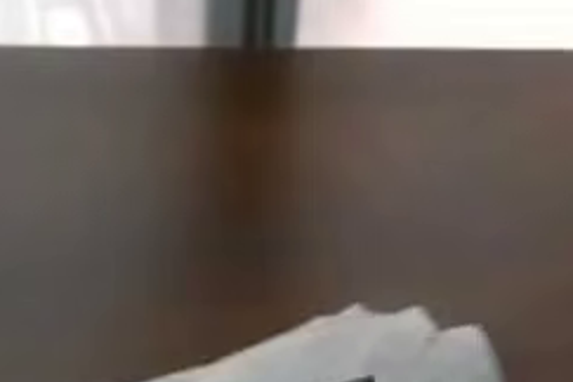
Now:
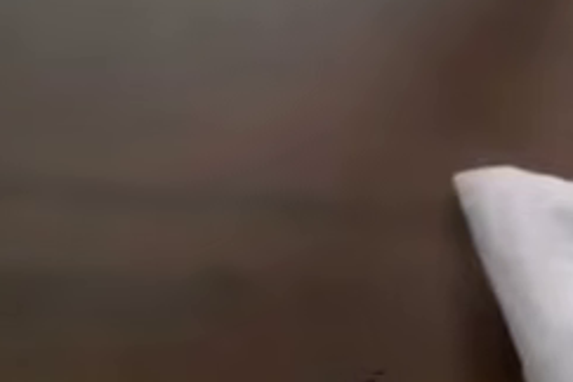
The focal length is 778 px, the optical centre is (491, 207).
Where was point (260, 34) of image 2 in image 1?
out of view
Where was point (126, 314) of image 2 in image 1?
out of view
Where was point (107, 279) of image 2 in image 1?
out of view
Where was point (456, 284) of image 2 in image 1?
out of view
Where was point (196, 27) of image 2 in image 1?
out of view
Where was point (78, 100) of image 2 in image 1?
out of view
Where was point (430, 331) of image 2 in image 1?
out of view
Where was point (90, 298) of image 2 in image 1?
out of view
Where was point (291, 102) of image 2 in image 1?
out of view
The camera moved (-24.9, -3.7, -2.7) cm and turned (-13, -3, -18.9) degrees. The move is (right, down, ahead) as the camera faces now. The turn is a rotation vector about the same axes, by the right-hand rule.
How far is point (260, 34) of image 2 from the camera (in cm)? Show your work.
Same point in image 1: out of view, so can't triangulate
Depth ≈ 30.7 cm
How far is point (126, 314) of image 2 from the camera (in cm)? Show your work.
Same point in image 1: out of view, so can't triangulate
Depth ≈ 21.9 cm
